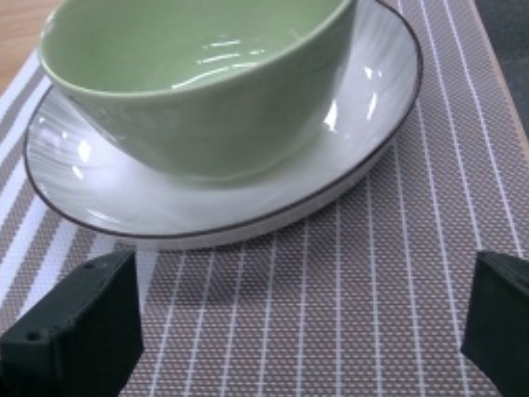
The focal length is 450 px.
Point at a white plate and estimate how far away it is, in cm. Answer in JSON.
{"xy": [162, 213], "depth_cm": 19.6}
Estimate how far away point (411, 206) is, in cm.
18.0
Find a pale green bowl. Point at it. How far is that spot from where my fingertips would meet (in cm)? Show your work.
Where the fingertips would meet: at (302, 275), depth ≈ 11.2 cm
Pale green bowl: at (204, 104), depth ≈ 13.3 cm
Forward = object depth − fingertip depth = 13.3 − 11.2 = 2.1 cm
Right of the fingertips ≈ -2.7 cm
Down from the fingertips ≈ -4.9 cm
Distance = √(forward² + right² + down²) = √(2.1² + (-2.7)² + (-4.9)²) = 6.0 cm
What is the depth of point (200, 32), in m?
0.222
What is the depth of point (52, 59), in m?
0.166
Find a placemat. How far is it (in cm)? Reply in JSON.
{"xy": [305, 391], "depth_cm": 14.5}
